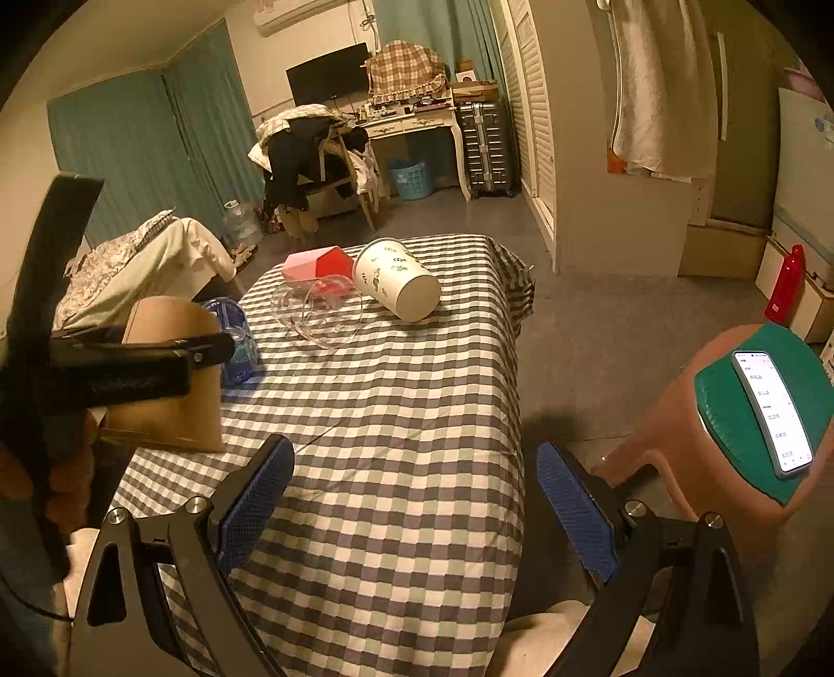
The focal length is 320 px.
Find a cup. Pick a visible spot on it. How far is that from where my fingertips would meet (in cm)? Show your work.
Where the fingertips would meet: at (419, 438), depth ≈ 12.9 cm
Cup: at (386, 271), depth ≈ 30.9 cm
Ahead = object depth - fingertip depth = 30.9 - 12.9 = 18.0 cm
Right of the fingertips ≈ -3.1 cm
Down from the fingertips ≈ -11.4 cm
Total distance = sqrt(ahead^2 + right^2 + down^2) = sqrt(18.0^2 + (-3.1)^2 + (-11.4)^2) = 21.5 cm
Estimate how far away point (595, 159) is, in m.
0.851
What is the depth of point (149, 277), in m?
0.996
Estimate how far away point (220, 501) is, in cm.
6.7
